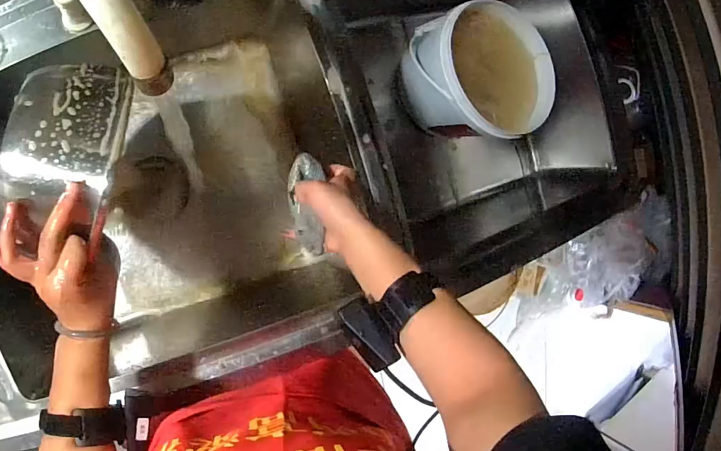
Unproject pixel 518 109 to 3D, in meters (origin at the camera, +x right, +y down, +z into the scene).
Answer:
(0.308, -0.215, 0.762)

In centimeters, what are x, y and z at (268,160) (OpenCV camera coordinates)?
(-16.0, -11.5, 74.3)

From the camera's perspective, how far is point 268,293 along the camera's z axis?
0.741 metres

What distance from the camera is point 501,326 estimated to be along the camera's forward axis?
174.4 cm

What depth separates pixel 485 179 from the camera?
3.058 ft

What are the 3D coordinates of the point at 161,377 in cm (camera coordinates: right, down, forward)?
(-23.5, 18.6, 46.2)

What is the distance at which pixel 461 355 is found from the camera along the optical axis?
1.206 feet

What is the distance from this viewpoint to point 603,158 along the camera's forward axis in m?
1.073

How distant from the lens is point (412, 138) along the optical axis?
87.2 cm

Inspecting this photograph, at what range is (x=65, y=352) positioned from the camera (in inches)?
11.94

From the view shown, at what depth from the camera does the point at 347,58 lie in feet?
1.742

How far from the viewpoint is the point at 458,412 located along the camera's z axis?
349 mm
